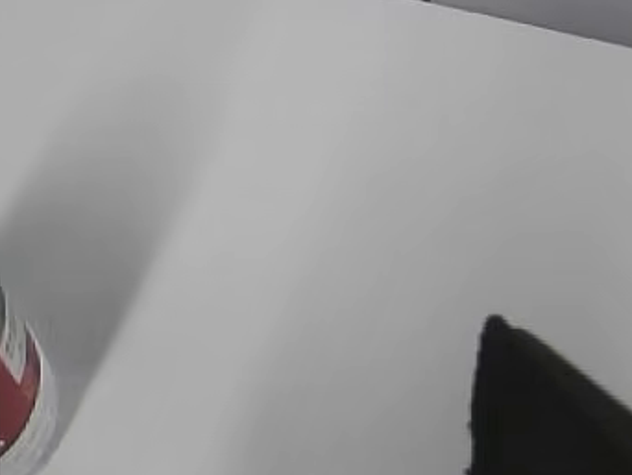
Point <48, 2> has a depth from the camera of 422 mm.
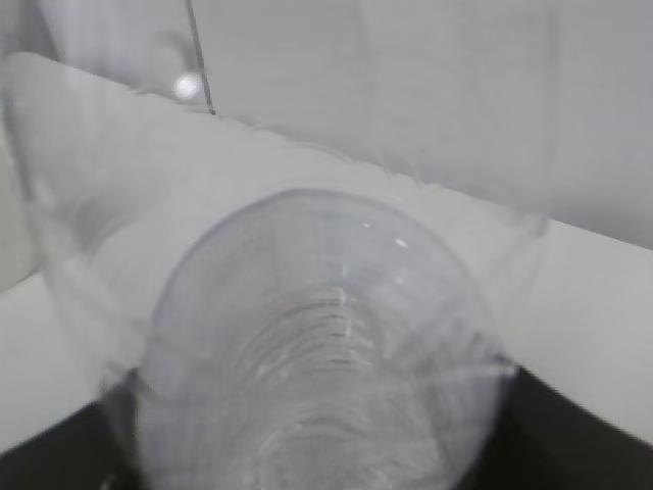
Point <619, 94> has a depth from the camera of 264 mm.
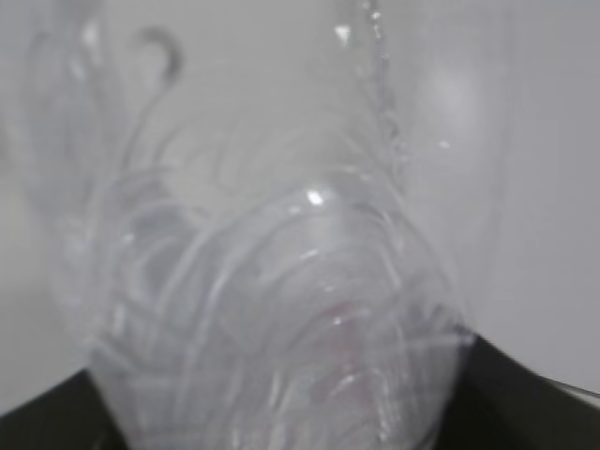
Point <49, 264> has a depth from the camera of 212 mm.
